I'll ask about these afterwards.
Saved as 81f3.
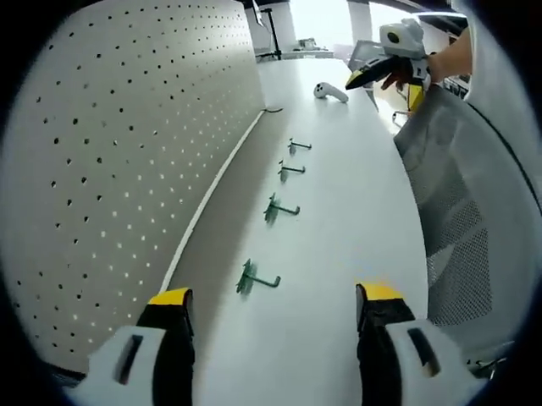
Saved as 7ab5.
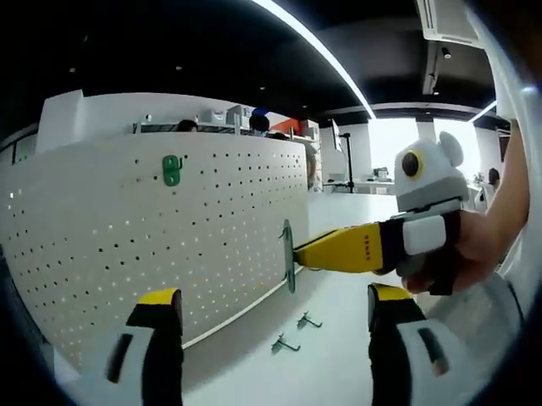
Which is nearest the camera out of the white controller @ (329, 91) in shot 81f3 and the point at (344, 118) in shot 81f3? the point at (344, 118) in shot 81f3
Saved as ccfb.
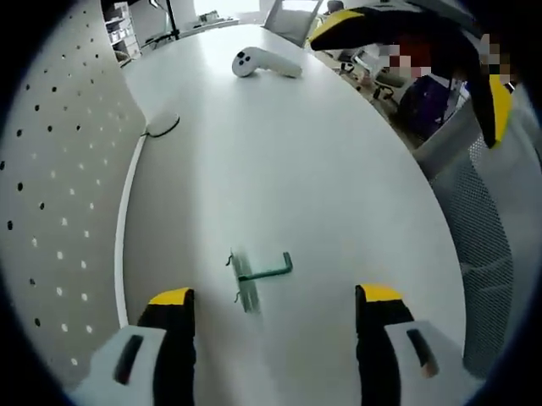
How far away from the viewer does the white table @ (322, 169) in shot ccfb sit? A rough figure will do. about 7 inches
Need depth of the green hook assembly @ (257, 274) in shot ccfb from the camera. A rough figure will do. about 5 inches
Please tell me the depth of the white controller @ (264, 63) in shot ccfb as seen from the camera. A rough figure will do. about 9 inches
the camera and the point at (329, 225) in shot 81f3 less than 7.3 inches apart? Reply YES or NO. NO
